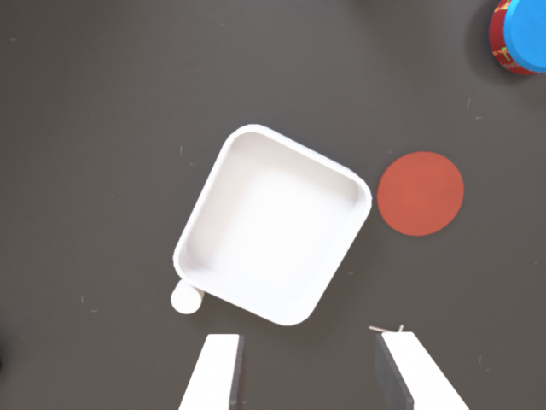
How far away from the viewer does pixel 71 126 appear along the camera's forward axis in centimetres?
42.2

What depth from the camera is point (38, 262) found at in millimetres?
460

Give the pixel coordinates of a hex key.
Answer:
(386, 330)

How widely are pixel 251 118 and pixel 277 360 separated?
28.8cm

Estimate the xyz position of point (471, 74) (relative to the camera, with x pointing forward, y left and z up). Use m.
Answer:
(0.406, -0.200, 0.131)

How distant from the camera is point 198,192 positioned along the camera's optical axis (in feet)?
1.438

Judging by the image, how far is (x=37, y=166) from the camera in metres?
0.433

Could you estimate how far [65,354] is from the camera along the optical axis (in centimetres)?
48.9

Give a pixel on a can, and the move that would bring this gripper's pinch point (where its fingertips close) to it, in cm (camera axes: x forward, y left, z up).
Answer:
[519,36], offset (24.6, -21.2, 19.6)

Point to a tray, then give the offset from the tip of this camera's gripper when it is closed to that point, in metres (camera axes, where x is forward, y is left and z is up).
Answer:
(271,225), offset (0.325, 0.012, 0.021)

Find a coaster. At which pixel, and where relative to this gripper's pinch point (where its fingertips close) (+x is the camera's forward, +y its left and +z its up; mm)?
(420, 193), offset (314, -147, 56)

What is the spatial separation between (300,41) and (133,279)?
317 mm

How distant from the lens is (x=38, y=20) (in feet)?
1.304

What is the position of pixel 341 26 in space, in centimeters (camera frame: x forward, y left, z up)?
(39.7, -6.7, 17.6)

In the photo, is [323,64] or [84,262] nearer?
[323,64]

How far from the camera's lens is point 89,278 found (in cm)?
46.4

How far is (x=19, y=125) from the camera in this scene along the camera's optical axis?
0.423m

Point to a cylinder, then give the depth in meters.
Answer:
(187, 297), 0.442 meters

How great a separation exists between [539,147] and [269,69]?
294 mm

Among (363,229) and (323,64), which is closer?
(323,64)

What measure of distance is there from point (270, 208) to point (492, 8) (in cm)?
29.5

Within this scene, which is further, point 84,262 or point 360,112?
point 84,262
